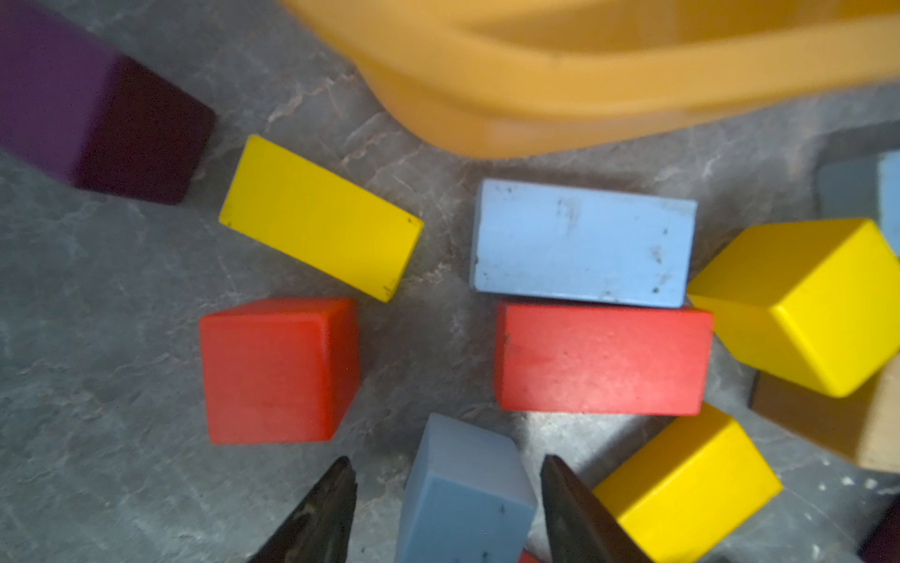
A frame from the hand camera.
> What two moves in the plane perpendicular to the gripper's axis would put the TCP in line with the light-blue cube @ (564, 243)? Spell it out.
three centimetres right, six centimetres up
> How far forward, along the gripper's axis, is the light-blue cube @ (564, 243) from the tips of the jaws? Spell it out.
two centimetres
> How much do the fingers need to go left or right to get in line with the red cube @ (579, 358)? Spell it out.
four centimetres right
